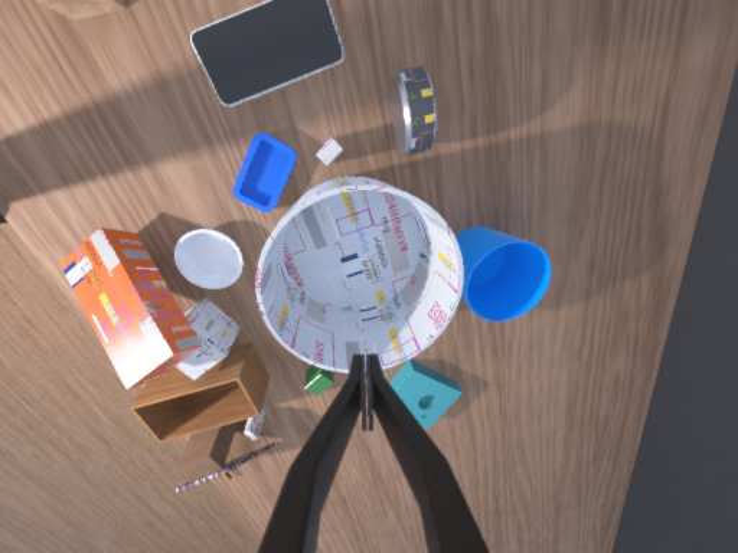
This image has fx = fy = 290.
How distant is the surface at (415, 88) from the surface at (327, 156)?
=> 0.112m
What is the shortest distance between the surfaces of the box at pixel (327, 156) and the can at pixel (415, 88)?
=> 0.066m
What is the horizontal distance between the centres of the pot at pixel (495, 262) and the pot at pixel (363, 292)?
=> 0.191m
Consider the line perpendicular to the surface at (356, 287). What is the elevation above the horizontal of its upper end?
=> 90°
